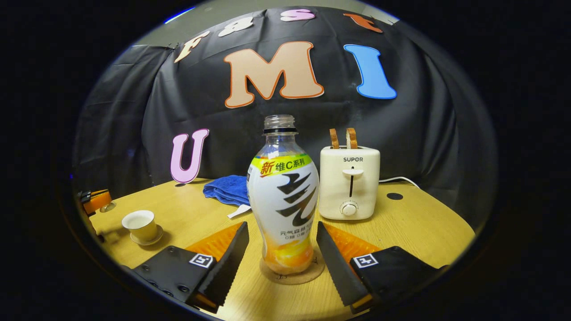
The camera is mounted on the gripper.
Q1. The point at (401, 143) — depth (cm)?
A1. 46.1 centimeters

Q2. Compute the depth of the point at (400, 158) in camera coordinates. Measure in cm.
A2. 47.8 centimeters

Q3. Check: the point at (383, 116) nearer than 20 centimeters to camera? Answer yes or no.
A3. no

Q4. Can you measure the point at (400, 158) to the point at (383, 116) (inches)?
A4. 8.5 inches

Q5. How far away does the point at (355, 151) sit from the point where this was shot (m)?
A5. 0.265 meters

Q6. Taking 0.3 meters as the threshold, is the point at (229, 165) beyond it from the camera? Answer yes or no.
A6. yes

